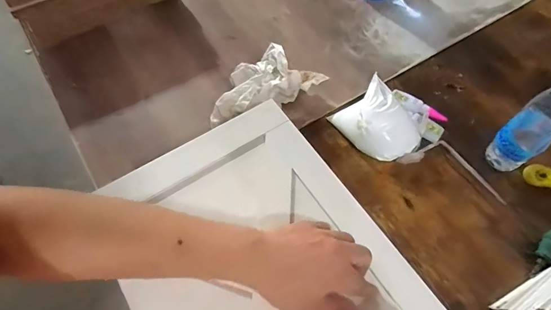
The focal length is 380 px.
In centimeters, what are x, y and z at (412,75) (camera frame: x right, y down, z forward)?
(26.5, -15.4, 72.9)

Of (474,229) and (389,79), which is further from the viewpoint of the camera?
(389,79)

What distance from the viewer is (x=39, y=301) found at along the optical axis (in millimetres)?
627

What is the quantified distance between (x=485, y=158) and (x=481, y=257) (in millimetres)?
182

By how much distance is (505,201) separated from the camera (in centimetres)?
60.4

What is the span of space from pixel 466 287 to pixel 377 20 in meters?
0.537

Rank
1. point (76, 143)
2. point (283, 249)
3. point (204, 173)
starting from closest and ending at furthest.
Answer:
1. point (283, 249)
2. point (204, 173)
3. point (76, 143)

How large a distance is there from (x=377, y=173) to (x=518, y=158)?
0.687 feet

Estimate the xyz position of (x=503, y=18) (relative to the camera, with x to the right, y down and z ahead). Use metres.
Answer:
(0.488, -0.292, 0.808)

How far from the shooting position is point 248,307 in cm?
41.0

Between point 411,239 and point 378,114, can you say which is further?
point 378,114

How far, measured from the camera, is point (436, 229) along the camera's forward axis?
57.0 cm

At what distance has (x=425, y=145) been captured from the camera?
0.639 m

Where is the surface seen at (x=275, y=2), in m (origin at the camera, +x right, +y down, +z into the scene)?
(-0.001, -0.323, 0.800)

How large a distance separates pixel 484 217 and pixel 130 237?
52.3cm

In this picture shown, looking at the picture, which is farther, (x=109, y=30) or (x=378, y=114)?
(x=109, y=30)

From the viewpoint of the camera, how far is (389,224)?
1.856 ft

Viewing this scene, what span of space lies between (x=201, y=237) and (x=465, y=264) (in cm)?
41.5

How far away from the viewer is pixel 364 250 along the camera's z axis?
1.318 feet

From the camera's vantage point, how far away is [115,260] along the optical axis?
314mm

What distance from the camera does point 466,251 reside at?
55.7 centimetres

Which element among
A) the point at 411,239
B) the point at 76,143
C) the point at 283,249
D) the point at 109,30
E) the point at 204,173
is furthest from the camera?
the point at 109,30

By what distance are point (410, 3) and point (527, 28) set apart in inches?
9.66
